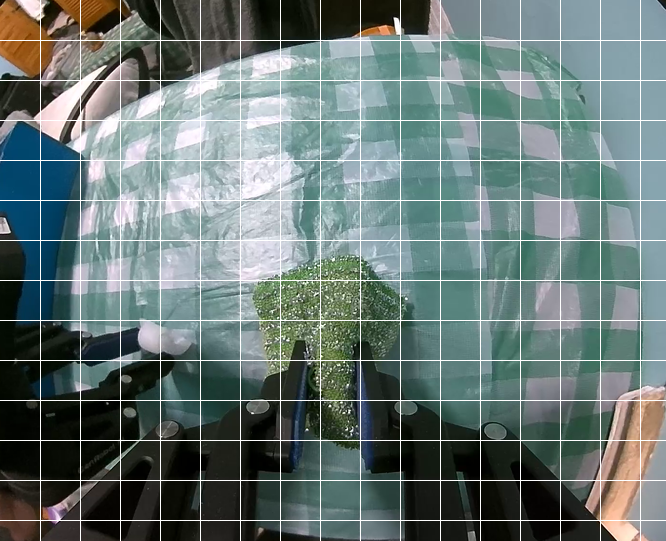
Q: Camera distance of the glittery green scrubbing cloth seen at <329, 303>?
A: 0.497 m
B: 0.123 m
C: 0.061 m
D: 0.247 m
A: B
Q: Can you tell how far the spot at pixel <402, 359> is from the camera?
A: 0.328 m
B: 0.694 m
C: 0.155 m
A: C
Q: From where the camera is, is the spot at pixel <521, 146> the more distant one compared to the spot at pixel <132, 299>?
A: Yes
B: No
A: B
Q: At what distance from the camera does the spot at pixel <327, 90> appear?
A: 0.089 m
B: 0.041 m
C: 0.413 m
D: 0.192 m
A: D
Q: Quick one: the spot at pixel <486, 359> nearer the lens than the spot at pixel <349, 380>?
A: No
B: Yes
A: A
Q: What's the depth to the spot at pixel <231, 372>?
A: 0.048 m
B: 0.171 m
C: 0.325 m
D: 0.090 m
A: B
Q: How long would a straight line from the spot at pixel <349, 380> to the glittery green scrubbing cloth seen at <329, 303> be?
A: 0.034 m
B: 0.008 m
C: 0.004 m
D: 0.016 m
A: A
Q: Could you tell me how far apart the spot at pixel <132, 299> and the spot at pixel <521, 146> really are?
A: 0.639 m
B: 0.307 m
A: B
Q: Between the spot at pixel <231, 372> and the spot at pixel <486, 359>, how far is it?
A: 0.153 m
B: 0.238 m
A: A
